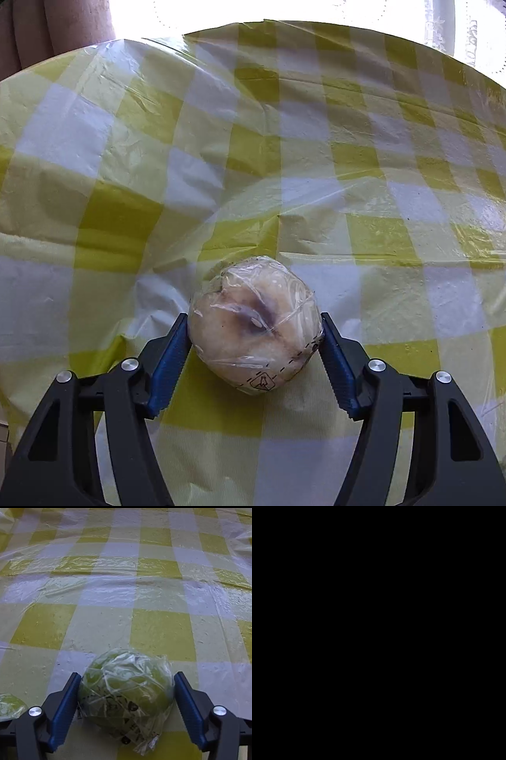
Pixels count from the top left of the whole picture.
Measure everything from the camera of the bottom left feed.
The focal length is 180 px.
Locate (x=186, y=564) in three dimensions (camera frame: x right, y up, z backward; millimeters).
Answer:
(87, 99, -235)

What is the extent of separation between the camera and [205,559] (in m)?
0.249

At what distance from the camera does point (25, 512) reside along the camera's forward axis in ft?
1.012

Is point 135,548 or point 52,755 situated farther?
point 135,548

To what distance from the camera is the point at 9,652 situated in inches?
5.55

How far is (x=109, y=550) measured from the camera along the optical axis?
25.8 centimetres

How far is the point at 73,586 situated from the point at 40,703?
136 millimetres

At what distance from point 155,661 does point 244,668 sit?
92 millimetres

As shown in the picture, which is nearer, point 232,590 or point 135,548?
point 232,590

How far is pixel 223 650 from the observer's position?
0.476 feet

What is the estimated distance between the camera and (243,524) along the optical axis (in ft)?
0.923

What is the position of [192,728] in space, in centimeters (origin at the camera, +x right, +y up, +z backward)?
(3.3, -4.7, -7.6)

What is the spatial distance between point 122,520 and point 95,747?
1.196 feet

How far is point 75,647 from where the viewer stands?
14.7 centimetres

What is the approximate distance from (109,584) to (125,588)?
0.019 meters

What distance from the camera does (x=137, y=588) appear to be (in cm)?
19.6

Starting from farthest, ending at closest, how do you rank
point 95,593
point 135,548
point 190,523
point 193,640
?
point 190,523, point 135,548, point 95,593, point 193,640
